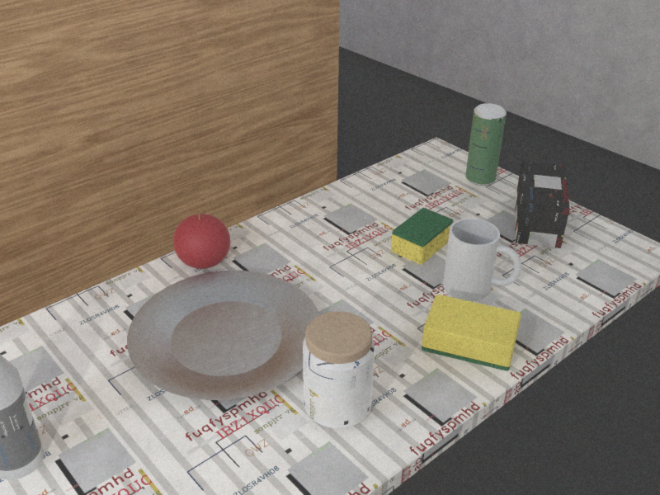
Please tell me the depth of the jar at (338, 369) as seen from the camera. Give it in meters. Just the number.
0.803

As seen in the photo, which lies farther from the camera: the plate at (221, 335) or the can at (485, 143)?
can

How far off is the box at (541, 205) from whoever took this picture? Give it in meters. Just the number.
1.122

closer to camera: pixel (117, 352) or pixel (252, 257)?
pixel (117, 352)

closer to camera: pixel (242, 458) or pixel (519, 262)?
pixel (242, 458)

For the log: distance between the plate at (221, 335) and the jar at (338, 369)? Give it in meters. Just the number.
0.236

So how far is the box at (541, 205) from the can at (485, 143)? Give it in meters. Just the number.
0.185

